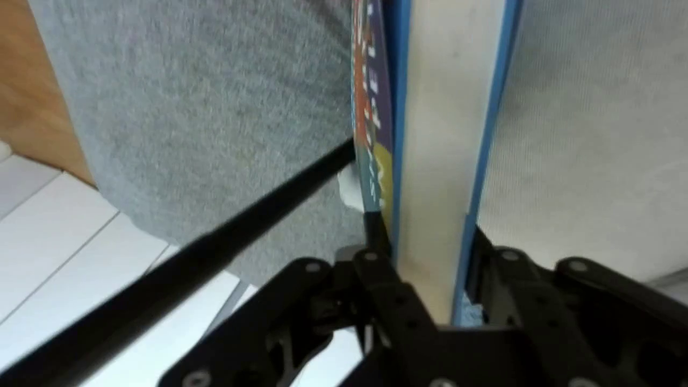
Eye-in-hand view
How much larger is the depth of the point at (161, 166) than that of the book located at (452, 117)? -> 74.1 cm
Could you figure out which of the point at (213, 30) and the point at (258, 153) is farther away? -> the point at (258, 153)
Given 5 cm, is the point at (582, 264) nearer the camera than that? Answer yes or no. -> no
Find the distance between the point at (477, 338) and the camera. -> 9.3 cm
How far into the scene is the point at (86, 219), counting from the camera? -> 226.1 cm
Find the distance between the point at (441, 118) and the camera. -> 12.8 cm
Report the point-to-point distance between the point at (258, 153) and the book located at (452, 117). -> 59.6 cm
